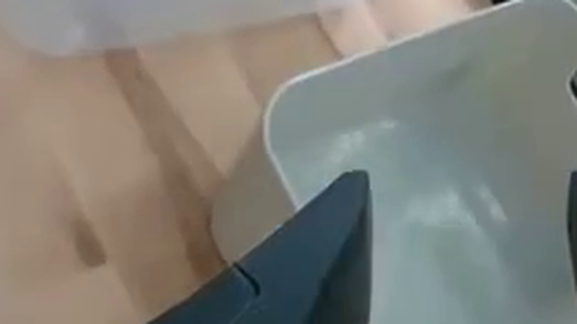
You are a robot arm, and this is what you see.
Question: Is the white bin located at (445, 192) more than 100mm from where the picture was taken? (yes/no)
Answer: Yes

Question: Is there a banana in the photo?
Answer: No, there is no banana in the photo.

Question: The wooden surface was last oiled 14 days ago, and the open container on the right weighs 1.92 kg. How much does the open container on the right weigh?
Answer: 1.92 kg

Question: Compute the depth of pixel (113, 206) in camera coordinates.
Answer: Around 289mm.

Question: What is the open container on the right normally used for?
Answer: Holding or storing things

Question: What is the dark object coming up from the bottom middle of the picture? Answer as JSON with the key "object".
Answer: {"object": "gripper finger"}

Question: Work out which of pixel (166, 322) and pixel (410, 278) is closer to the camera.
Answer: Pixel (166, 322), by the look of it.

